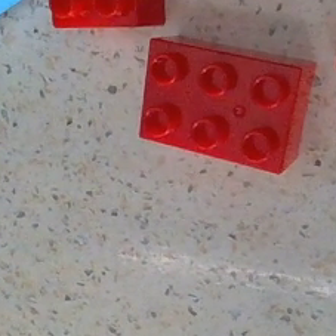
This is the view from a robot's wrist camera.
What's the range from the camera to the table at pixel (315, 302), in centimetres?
19.4 centimetres

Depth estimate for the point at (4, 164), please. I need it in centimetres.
24.0 centimetres

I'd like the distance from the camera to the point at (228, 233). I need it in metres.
0.202 metres

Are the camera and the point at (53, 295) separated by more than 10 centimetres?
yes

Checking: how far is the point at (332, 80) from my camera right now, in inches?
6.9 inches

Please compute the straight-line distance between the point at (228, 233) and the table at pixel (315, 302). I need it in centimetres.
3.8 centimetres

